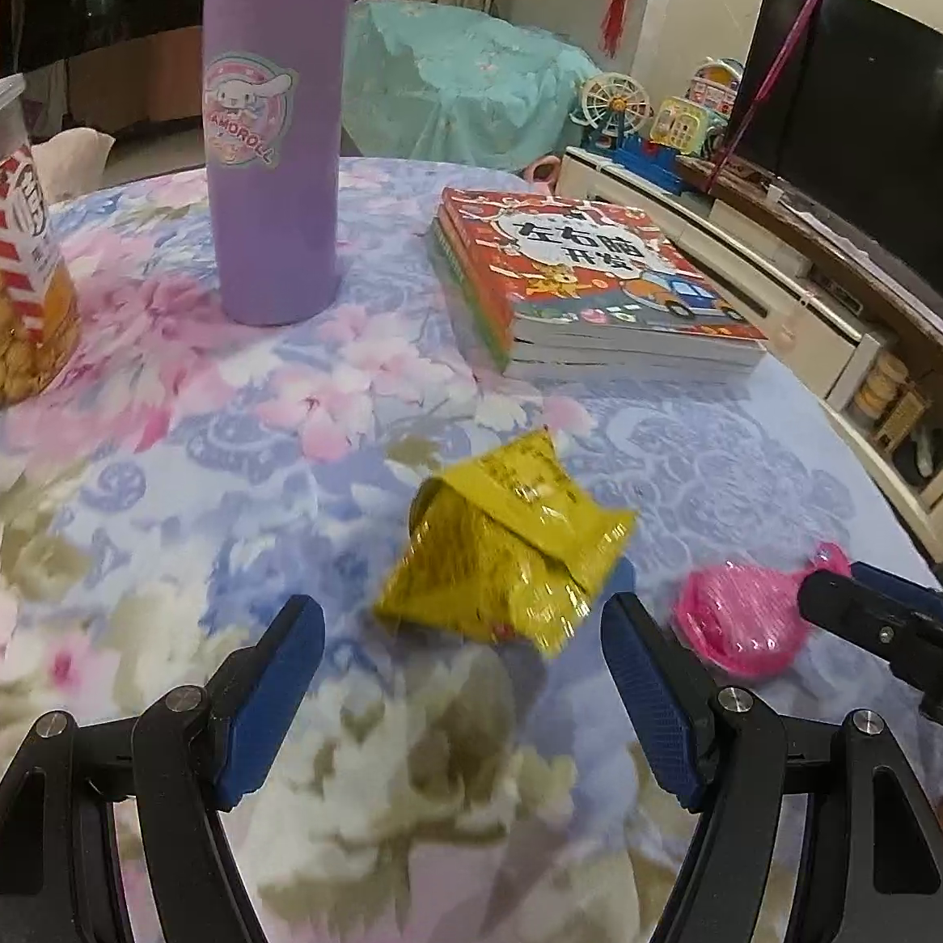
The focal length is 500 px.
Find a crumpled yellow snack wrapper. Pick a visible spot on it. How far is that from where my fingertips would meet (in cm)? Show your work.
Where the fingertips would meet: pixel (456, 603), depth: about 13.1 cm
Crumpled yellow snack wrapper: pixel (507, 548), depth: about 11.0 cm
Forward = object depth - fingertip depth = 11.0 - 13.1 = -2.1 cm
Right of the fingertips: about 1.1 cm
Down from the fingertips: about -1.8 cm
Straight-line distance = sqrt(forward^2 + right^2 + down^2) = sqrt((-2.1)^2 + 1.1^2 + (-1.8)^2) = 3.0 cm
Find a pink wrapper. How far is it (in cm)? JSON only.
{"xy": [742, 621], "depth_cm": 13.6}
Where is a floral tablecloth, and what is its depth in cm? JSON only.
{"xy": [119, 589], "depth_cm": 12.8}
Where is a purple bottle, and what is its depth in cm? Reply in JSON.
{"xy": [276, 160], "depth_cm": 16.3}
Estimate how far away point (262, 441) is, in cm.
17.4
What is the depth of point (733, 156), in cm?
105.5
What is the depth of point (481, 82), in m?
1.292
